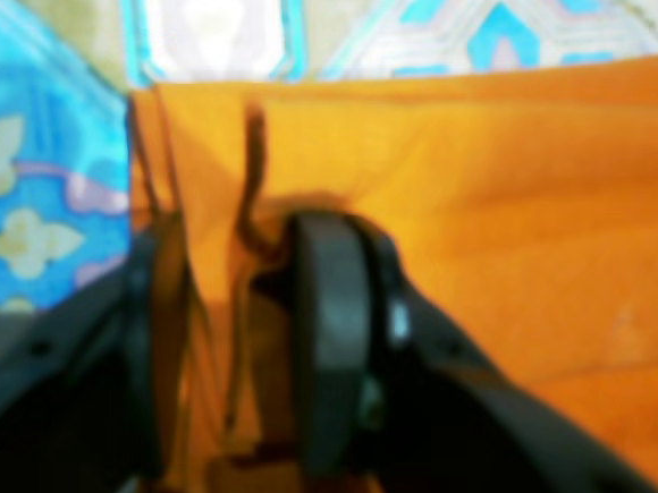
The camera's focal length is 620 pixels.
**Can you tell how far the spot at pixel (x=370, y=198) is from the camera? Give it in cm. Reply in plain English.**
It's roughly 11.6 cm from the lens.

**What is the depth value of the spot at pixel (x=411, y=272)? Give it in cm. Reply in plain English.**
The depth is 12.0 cm.

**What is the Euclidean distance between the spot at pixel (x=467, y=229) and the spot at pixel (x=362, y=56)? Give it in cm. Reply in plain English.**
approx 4.3 cm

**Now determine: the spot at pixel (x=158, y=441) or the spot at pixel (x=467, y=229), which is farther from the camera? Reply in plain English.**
The spot at pixel (x=467, y=229) is further away.

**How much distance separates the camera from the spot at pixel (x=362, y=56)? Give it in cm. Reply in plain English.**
It's about 13.5 cm away.

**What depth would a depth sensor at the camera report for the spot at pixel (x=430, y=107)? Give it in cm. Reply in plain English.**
The spot at pixel (x=430, y=107) sits about 11.9 cm away.

